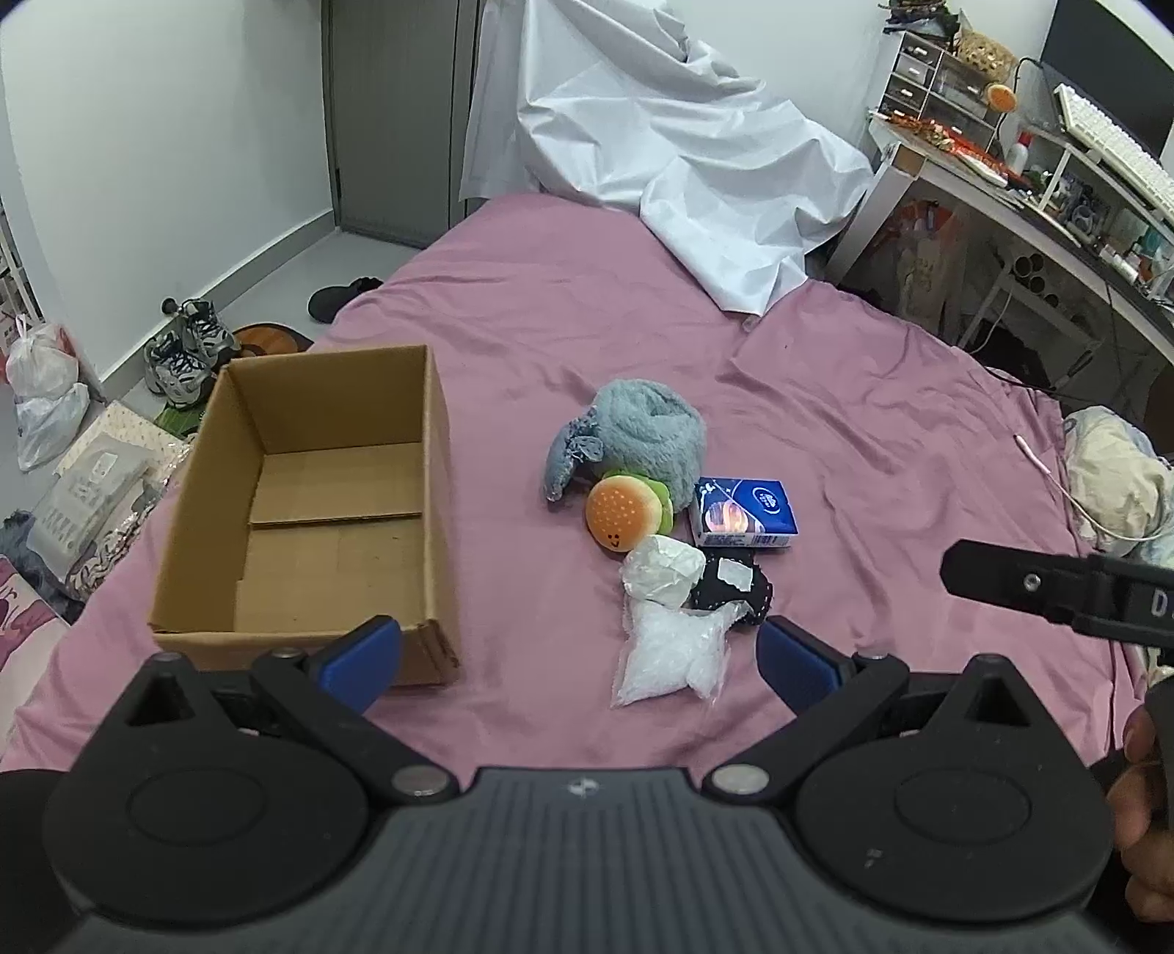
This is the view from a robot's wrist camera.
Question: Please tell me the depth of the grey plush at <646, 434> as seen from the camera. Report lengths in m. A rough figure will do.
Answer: 0.34 meters.

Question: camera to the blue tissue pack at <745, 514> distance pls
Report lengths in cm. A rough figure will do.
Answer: 36 centimeters.

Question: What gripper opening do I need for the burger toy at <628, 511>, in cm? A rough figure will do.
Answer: 6 centimeters.

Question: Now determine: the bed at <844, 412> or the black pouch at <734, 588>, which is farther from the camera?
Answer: The bed.

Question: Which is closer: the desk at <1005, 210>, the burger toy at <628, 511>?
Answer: The burger toy.

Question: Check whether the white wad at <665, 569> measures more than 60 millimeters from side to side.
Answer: No.

